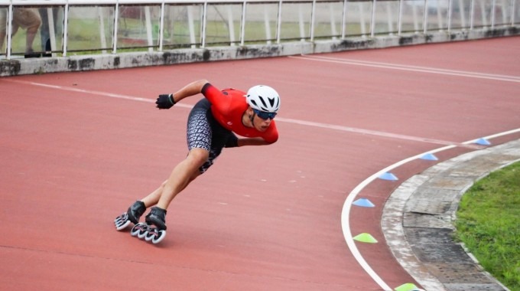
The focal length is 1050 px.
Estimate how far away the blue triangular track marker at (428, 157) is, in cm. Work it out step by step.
Opposite edges: (419, 157), (438, 159)
True span across the line of sight ≈ 27.2 cm
Apparent span = sqrt((438 - 419)^2 + (159 - 157)^2) = 19 px
Distance from the camera = focal length * true span / apparent span = 1050 * 27.2 / 19 = 1503.2 cm
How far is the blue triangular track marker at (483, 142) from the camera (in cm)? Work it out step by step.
Opposite edges: (474, 141), (490, 143)
True span across the line of sight ≈ 26.2 cm
Apparent span = sqrt((490 - 474)^2 + (143 - 141)^2) = 16 px
Distance from the camera = focal length * true span / apparent span = 1050 * 26.2 / 16 = 1719.4 cm
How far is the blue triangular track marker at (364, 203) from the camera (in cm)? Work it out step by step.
Opposite edges: (352, 203), (374, 205)
True span across the line of sight ≈ 27.0 cm
Apparent span = sqrt((374 - 352)^2 + (205 - 203)^2) = 22 px
Distance from the camera = focal length * true span / apparent span = 1050 * 27.0 / 22 = 1288.6 cm
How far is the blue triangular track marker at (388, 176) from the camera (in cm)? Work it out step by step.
Opposite edges: (378, 176), (398, 178)
True span across the line of sight ≈ 26.3 cm
Apparent span = sqrt((398 - 378)^2 + (178 - 176)^2) = 20 px
Distance from the camera = focal length * true span / apparent span = 1050 * 26.3 / 20 = 1380.8 cm
